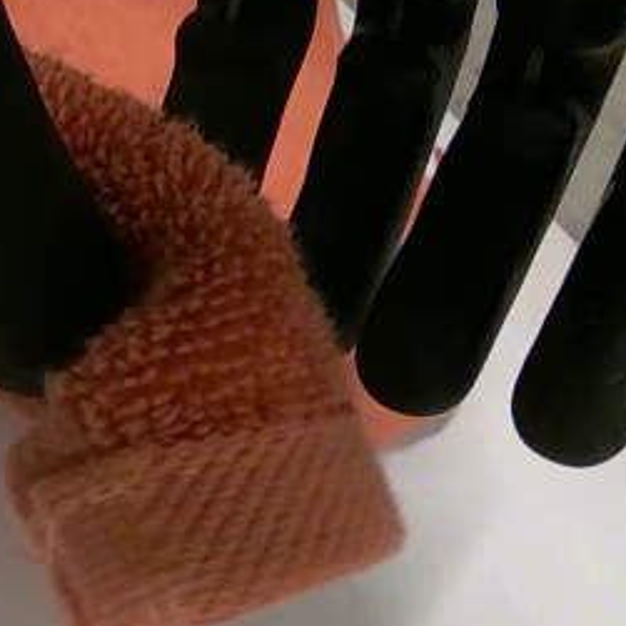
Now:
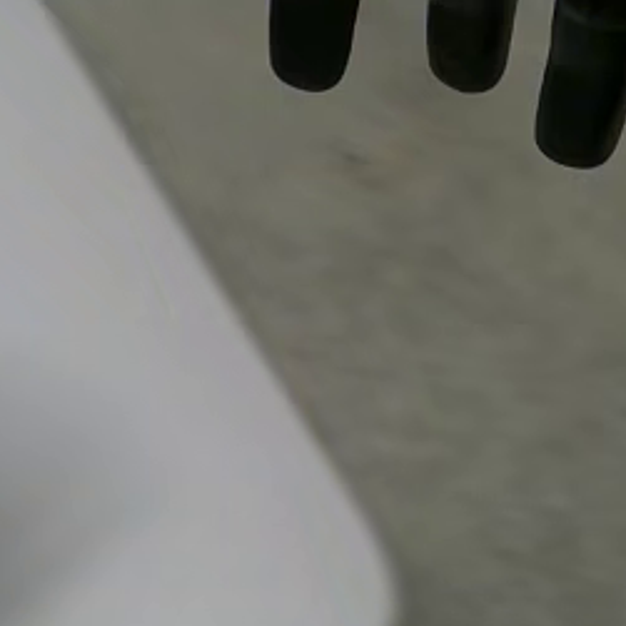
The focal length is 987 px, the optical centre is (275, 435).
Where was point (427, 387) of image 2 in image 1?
out of view
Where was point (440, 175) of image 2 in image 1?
out of view
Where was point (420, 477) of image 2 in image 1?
out of view
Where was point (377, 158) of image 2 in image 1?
out of view
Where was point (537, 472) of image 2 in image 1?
out of view
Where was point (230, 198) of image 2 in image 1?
out of view
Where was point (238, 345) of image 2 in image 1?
out of view
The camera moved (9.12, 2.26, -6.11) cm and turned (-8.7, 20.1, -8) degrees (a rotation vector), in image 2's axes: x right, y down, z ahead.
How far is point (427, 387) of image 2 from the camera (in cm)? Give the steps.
Match in image 1: out of view, so can't triangulate
Estimated depth ≈ 59.1 cm
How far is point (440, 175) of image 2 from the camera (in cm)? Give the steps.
Match in image 1: out of view, so can't triangulate
Estimated depth ≈ 55.0 cm
